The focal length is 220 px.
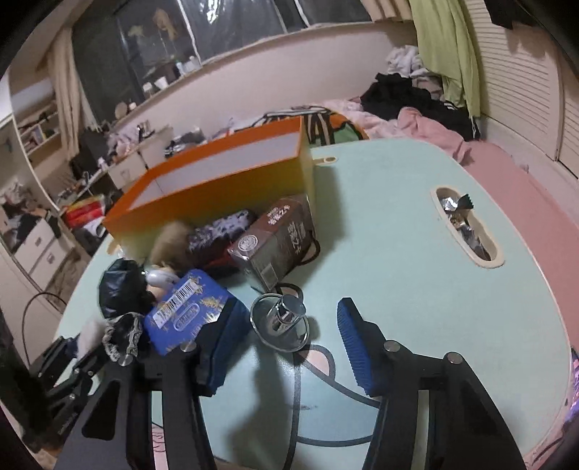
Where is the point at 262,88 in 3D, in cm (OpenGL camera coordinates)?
(-17.1, 100.3, -114.6)

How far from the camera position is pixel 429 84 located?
76.8cm

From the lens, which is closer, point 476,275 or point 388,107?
point 476,275

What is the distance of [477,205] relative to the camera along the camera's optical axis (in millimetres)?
153

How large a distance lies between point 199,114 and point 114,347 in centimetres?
162.2

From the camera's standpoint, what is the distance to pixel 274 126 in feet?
0.79

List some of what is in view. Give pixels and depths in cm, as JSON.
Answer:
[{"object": "orange box", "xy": [217, 188], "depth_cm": 16.1}, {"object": "brown carton", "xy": [278, 239], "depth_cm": 14.3}, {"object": "blue tin", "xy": [188, 311], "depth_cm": 13.2}]

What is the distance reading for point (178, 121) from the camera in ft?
4.30

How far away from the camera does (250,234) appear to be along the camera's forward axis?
0.14 meters

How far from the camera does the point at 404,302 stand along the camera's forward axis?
0.403ft

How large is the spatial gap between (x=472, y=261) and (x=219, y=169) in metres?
0.30

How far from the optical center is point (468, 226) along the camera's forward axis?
0.475 ft

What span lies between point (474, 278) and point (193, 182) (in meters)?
0.34

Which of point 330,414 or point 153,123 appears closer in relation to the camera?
point 330,414

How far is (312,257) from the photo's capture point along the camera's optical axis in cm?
16.9

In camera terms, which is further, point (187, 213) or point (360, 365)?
point (187, 213)

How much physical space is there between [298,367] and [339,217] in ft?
0.43

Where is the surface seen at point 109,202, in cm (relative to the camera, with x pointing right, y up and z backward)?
(-145.3, 35.4, -134.5)
